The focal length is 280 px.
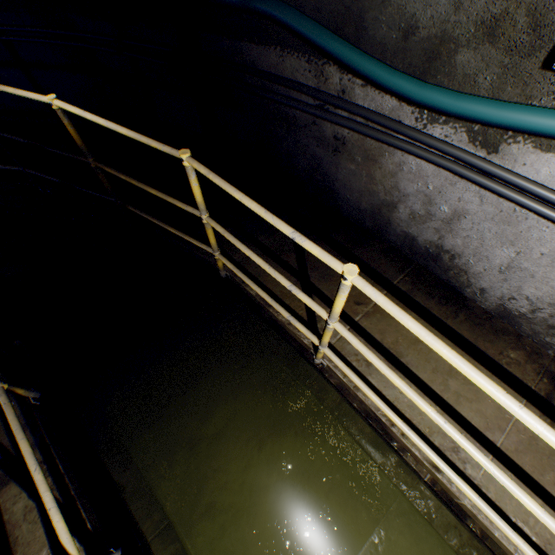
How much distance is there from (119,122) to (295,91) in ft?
9.79

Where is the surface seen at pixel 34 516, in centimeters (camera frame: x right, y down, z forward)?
(-152, 150, 174)

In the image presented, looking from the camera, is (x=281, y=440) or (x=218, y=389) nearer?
(x=281, y=440)

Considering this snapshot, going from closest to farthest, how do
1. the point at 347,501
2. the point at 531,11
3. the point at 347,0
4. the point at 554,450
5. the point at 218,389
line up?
the point at 531,11, the point at 347,0, the point at 554,450, the point at 347,501, the point at 218,389

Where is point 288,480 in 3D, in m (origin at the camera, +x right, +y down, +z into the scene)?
(0.10, 1.92, 2.62)

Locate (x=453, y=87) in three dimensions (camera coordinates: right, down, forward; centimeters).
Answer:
(106, -115, 167)

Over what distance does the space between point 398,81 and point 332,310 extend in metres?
1.50

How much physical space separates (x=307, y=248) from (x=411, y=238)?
1.74 metres

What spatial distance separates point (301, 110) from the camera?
2.35 m

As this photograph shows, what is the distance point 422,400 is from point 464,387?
3.37 feet

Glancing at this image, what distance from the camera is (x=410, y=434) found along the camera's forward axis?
1.71m

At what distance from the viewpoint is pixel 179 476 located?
2646 millimetres

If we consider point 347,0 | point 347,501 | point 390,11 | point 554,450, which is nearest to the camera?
point 390,11

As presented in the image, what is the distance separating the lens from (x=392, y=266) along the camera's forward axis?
2721 mm

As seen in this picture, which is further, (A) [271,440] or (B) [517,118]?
(A) [271,440]

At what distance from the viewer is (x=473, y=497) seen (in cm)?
155

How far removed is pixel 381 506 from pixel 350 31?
3.81 metres

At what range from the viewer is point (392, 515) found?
2475 mm

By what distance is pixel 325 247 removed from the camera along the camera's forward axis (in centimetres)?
286

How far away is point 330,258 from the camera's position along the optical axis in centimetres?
125

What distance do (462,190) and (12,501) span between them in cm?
369

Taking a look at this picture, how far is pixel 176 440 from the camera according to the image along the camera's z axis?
2.81 meters

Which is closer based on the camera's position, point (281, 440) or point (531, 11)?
point (531, 11)
